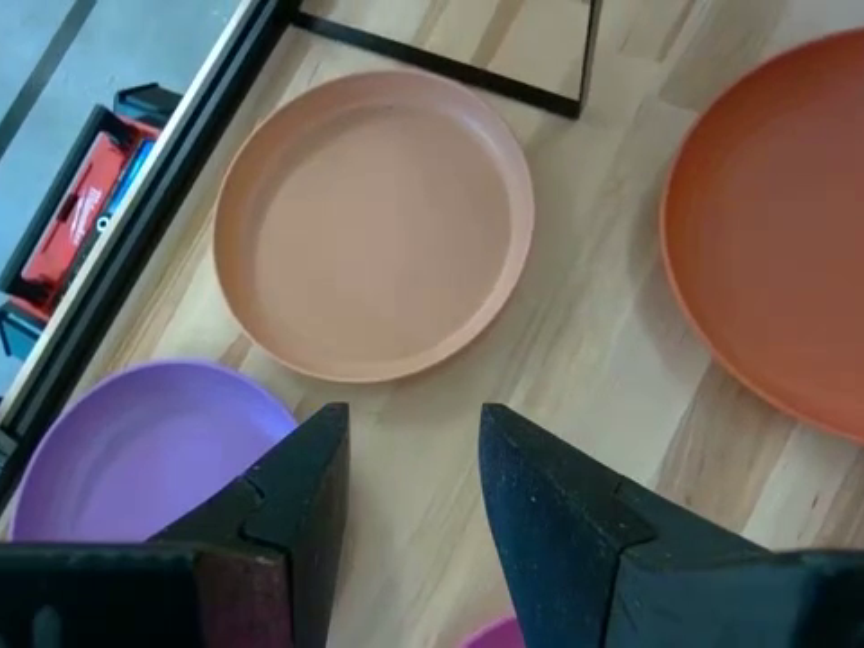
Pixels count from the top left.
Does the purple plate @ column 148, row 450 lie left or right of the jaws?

Left, as far as I can tell.

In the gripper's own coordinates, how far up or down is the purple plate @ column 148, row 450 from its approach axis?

The gripper should go 13.0 centimeters down.

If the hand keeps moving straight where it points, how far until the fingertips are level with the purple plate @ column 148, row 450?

20.2 centimeters in the pointing direction.

